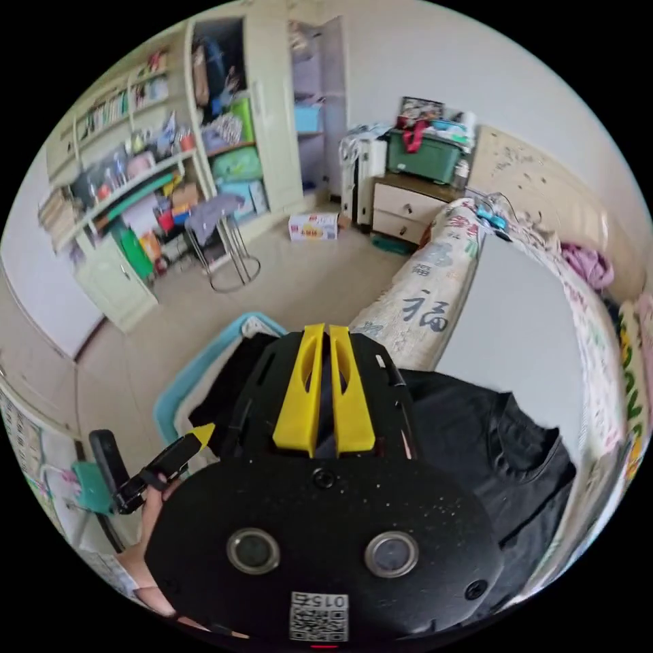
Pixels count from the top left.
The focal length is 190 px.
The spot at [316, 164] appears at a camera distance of 162.7 cm.
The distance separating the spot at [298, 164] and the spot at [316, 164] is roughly 44.1 cm.
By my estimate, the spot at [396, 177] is 99.2 cm from the camera.
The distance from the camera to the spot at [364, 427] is 6.3 cm.
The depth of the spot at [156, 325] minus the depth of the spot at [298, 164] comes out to -32.9 cm.
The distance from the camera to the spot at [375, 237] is 129.1 cm.
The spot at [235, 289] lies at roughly 114.2 cm from the camera.
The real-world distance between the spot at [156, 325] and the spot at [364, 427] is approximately 152.9 cm.
